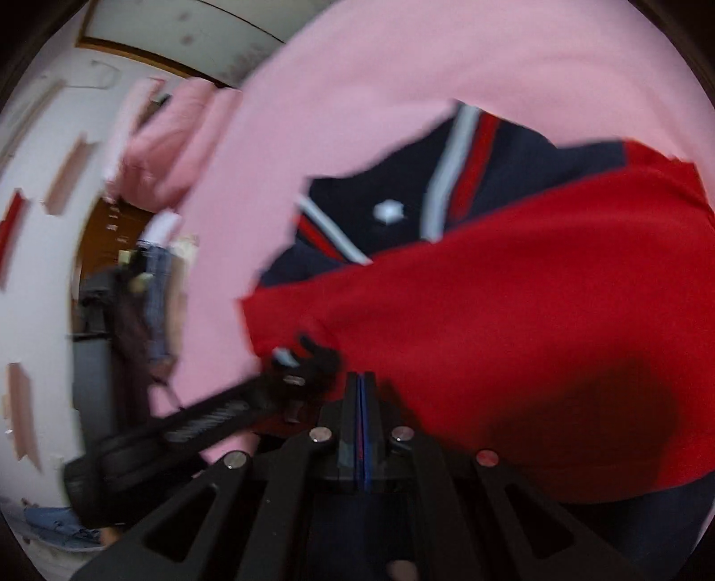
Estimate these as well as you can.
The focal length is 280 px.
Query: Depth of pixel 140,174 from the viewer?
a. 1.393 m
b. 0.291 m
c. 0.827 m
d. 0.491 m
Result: c
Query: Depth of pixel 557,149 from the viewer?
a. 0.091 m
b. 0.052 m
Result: a
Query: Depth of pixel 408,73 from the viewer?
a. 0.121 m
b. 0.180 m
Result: b
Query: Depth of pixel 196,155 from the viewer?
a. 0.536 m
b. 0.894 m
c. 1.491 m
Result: b
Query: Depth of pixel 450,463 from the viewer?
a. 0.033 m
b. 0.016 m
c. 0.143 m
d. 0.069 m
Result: d
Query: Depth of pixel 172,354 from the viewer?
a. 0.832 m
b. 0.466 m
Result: b
